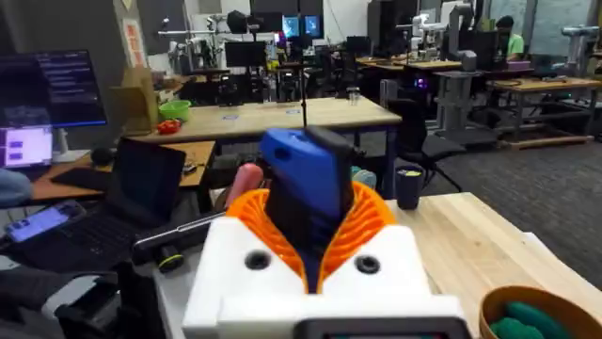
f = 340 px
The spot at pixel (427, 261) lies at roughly 27.4 inches from the camera.
